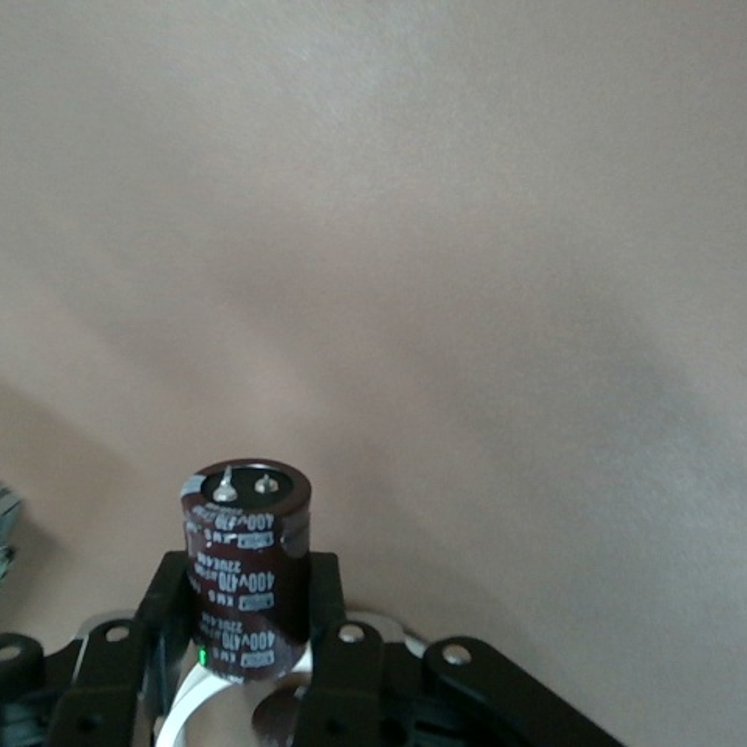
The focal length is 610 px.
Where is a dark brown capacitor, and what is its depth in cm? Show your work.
Pixel: (245, 506)
Opposite edges: (246, 459), (246, 680)
Size in the image = 680 − 459 = 221 px
Real size ≈ 5.1 cm
Depth = focal length × real size ÷ size in the image = 610 × 5.1 ÷ 221 = 14.1 cm
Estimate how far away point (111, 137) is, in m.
0.22
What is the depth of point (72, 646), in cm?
12.2
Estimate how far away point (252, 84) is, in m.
0.21
